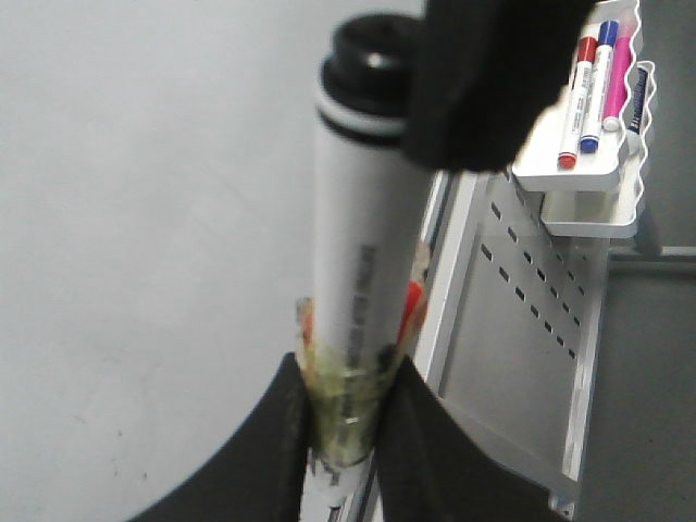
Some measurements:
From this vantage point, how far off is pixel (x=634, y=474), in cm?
94.5 cm

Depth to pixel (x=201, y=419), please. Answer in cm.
21.4 cm

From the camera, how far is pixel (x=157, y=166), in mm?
200 mm

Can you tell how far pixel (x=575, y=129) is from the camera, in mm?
484 mm

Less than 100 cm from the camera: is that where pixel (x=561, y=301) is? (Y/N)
Y

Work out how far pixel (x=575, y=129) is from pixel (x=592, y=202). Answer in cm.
9.0 cm

